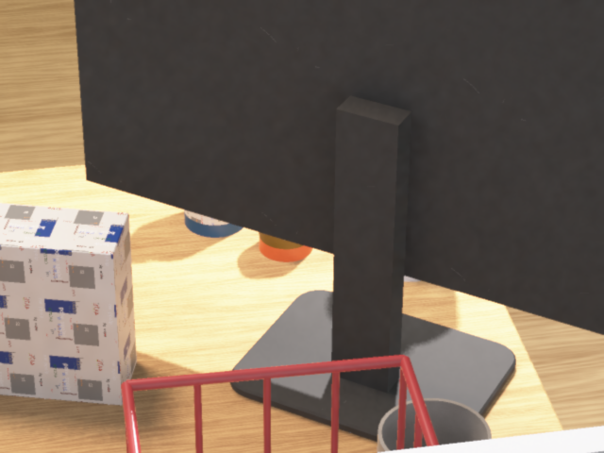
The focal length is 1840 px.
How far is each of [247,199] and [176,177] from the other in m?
0.072

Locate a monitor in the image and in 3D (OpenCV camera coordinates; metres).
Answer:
(368,166), at (0.054, -0.048, 1.490)

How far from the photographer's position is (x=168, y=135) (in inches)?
63.47

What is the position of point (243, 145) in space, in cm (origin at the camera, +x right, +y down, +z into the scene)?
(-5.1, -6.9, 157.8)

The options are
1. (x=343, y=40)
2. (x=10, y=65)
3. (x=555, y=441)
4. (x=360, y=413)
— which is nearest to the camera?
(x=555, y=441)

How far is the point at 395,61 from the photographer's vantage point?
4.787ft

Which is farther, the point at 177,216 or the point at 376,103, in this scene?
the point at 177,216

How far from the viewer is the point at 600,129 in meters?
1.401

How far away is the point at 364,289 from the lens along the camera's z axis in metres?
1.557

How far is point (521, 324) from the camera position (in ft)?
10.495

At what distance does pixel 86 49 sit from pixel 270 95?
0.599 feet

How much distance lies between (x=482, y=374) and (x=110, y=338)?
330mm

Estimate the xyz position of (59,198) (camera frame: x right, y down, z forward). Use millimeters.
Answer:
(-247, -28, 1881)

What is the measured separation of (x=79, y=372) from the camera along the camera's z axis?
158.8cm

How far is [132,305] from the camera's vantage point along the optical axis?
63.59 inches

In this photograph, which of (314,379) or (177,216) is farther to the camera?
(177,216)

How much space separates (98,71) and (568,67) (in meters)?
0.442

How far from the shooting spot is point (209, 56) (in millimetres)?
1546
